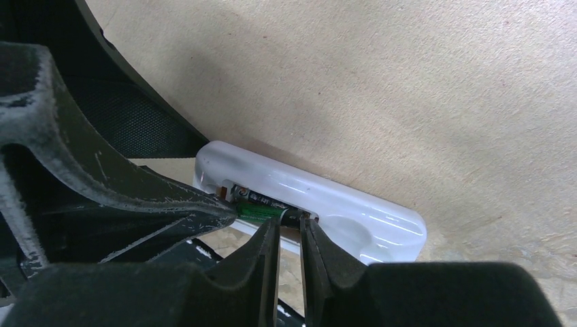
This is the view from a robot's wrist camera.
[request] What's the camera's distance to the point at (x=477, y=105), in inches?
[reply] around 5.4 in
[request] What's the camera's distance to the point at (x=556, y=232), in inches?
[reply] around 5.7 in
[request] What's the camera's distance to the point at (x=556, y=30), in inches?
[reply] around 4.7 in
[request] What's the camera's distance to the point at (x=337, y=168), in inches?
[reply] around 6.5 in
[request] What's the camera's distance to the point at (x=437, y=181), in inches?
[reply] around 6.0 in
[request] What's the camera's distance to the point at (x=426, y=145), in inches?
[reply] around 5.8 in
